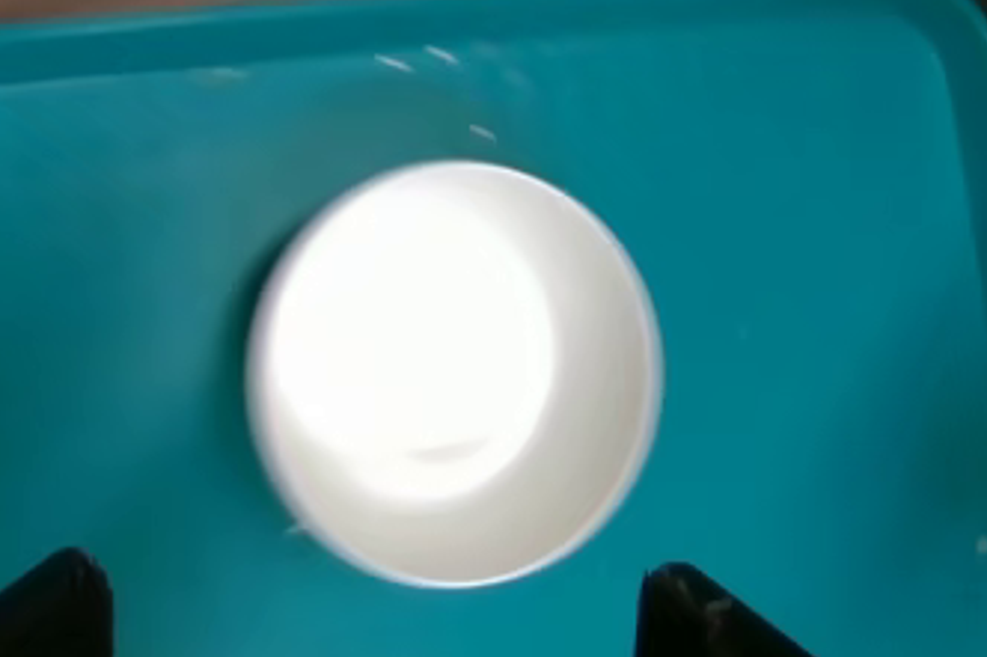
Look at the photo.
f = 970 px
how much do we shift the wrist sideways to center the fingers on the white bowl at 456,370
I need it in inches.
right 1.0 inches
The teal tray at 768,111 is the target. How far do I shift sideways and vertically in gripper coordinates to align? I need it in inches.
right 5.7 inches / down 1.4 inches
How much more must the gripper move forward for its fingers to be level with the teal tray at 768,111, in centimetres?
27.8 centimetres
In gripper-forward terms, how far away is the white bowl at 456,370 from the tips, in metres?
0.197 metres
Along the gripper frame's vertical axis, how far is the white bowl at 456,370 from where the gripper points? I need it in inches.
down 3.9 inches
